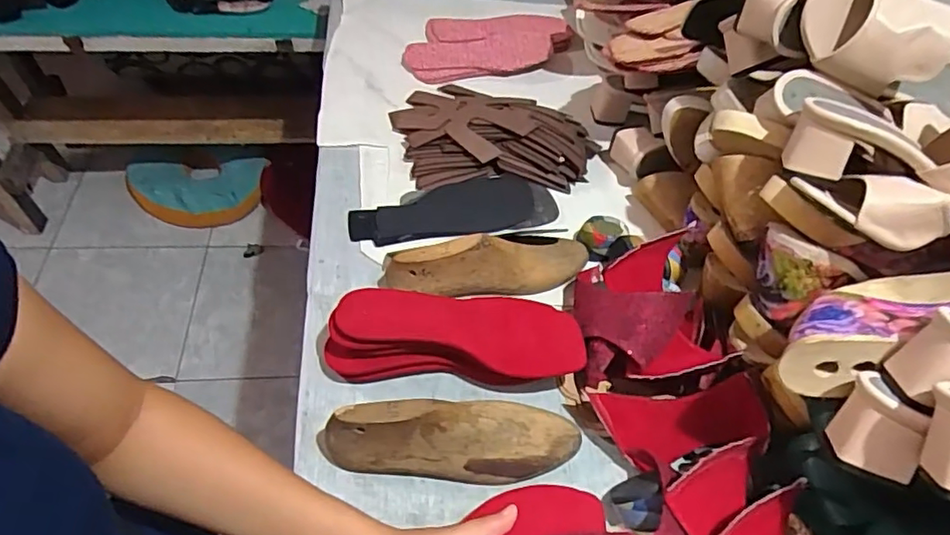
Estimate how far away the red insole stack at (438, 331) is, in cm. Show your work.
Edge pixels: (327, 334), (584, 341)
Physical span ≈ 26.7 cm
Span in the image = √((584 − 327)² + (341 − 334)²) = 257 px
Focal length ≈ 580 px
Depth = focal length × physical span / span in the image = 580 × 26.7 / 257 = 60.3 cm
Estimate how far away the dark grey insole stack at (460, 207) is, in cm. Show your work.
Edge pixels: (348, 219), (548, 193)
Physical span ≈ 26.1 cm
Span in the image = √((548 − 348)² + (219 − 193)²) = 202 px
Depth = focal length × physical span / span in the image = 580 × 26.1 / 202 = 74.9 cm
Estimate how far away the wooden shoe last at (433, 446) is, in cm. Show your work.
Edge pixels: (317, 439), (580, 445)
Physical span ≈ 24.8 cm
Span in the image = √((580 − 317)² + (445 − 439)²) = 263 px
Depth = focal length × physical span / span in the image = 580 × 24.8 / 263 = 54.7 cm
